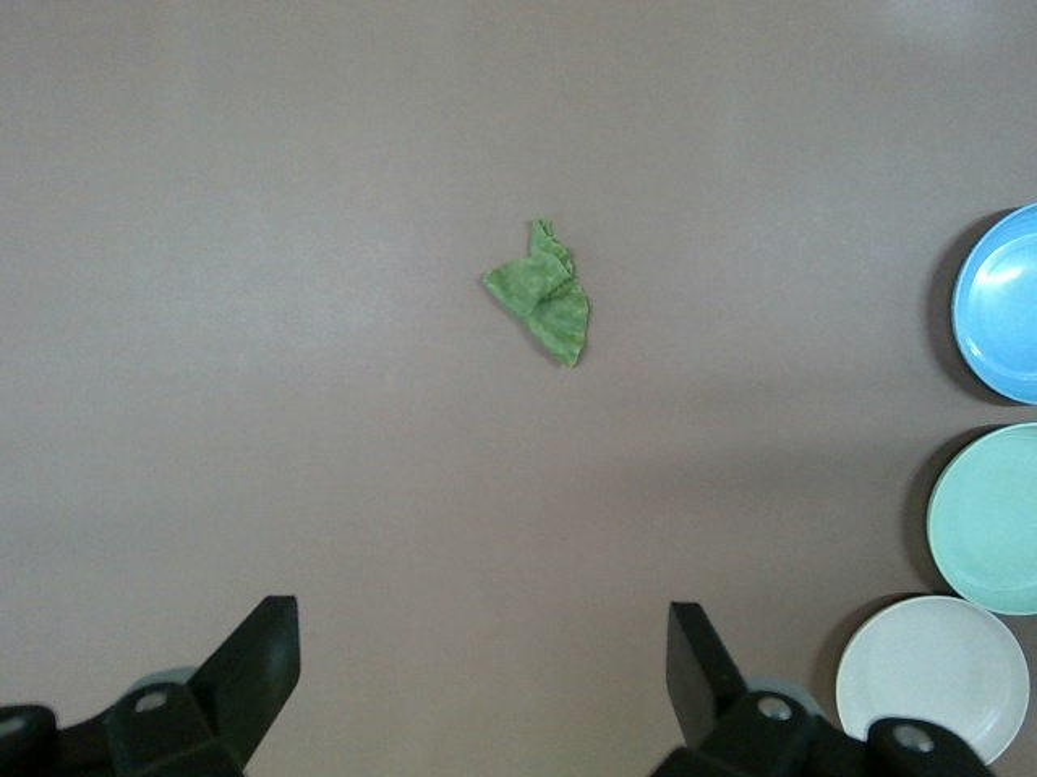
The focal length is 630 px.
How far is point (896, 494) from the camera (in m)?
0.642
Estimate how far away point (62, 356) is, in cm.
62.0
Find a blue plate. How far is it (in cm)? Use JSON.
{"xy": [995, 292], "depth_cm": 61.3}
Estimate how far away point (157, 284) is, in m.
0.614
